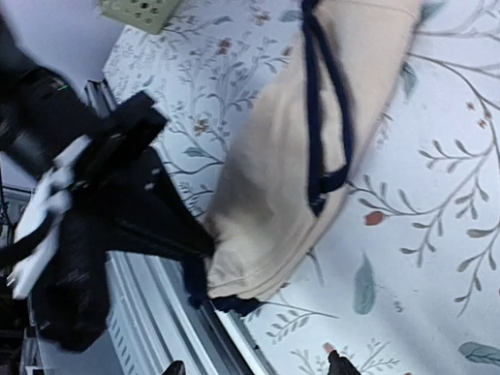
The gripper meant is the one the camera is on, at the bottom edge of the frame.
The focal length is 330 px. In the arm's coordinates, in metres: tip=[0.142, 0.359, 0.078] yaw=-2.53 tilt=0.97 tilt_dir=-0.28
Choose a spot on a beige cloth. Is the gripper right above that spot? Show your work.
Beige cloth: at (265, 227)
Going straight down, the gripper lands at: (361, 340)
Gap right in the image ≈ -0.053 m
Gap up in the image ≈ 0.063 m
Image right, in the arm's axes = (cos(yaw), sin(yaw)) = (cos(-2.53), sin(-2.53)) = (-0.819, -0.574)
Image up, in the arm's axes = (-sin(yaw), cos(yaw)) = (0.574, -0.819)
Move = gap right × image right + gap up × image up = -0.053 × (-0.819, -0.574) + 0.063 × (0.574, -0.819) = (0.080, -0.021) m
Target = tip + move = (0.142, 0.359) + (0.080, -0.021) = (0.222, 0.338) m
Length of the move = √(0.080² + (-0.021)²) = 0.083 m
Lined up (within 0.02 m)? 0.083 ≥ 0.02, so no
